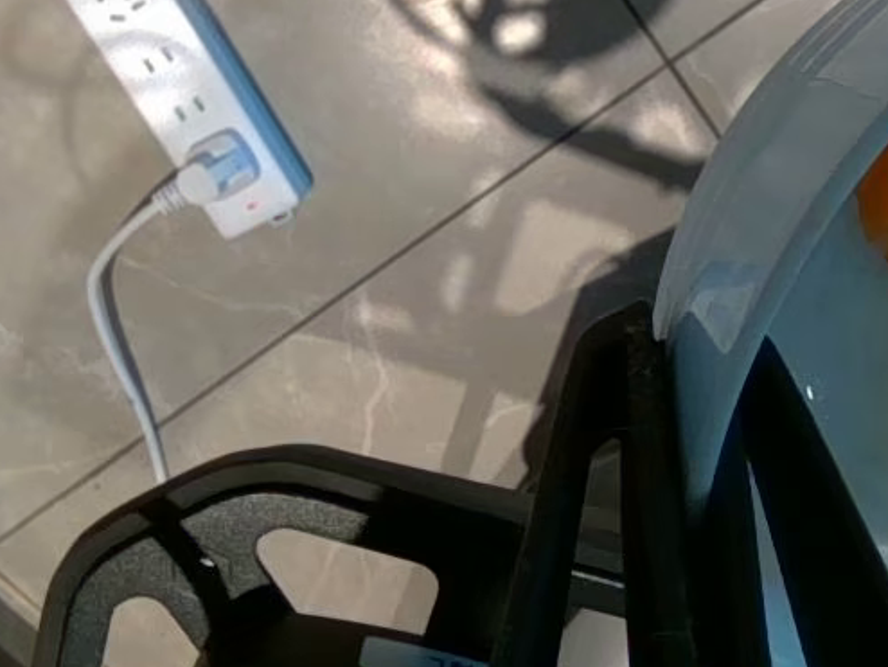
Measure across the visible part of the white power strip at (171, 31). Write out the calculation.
Physical size ≈ 6.2 cm
Endpoints: (112, 69), (209, 8)
Apparent size = √((209 - 112)² + (69 - 8)²) = 115 px
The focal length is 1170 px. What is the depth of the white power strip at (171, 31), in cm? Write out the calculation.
Distance = focal length · physical size / apparent size = 1170 · 6.2 / 115 = 63.1 cm
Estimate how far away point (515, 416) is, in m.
0.760
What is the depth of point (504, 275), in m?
0.715
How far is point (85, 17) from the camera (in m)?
0.618
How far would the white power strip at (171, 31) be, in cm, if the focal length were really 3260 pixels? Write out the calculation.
Distance = focal length · physical size / apparent size = 3260 · 6.2 / 115 = 175.8 cm
